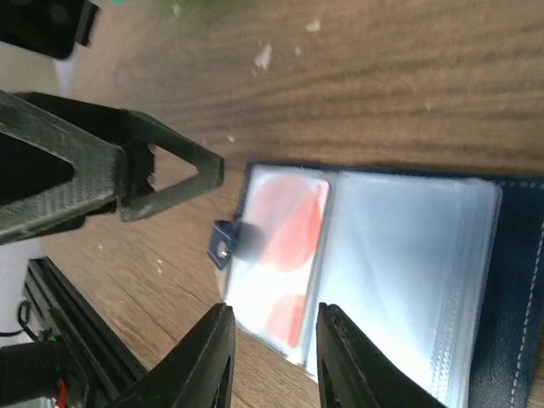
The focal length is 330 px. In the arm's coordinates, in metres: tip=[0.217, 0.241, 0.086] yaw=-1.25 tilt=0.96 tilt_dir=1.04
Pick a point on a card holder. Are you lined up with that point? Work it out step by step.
Card holder: at (511, 278)
Spot straight below the gripper: (374, 310)
Error right in the picture ≈ 0.048 m
Error up in the picture ≈ 0.012 m
Picture right, in the arm's axes = (cos(yaw), sin(yaw)) = (cos(-1.25), sin(-1.25)) = (0.315, -0.949)
Picture up, in the arm's axes = (-sin(yaw), cos(yaw)) = (0.949, 0.315)
Move = error right × picture right + error up × picture up = 0.048 × (0.315, -0.949) + 0.012 × (0.949, 0.315) = (0.027, -0.042) m
New position = tip + move = (0.217, 0.241) + (0.027, -0.042) = (0.244, 0.199) m
Length of the move = √(0.027² + (-0.042)²) = 0.050 m
Lined up (within 0.02 m)? 0.050 ≥ 0.02, so no
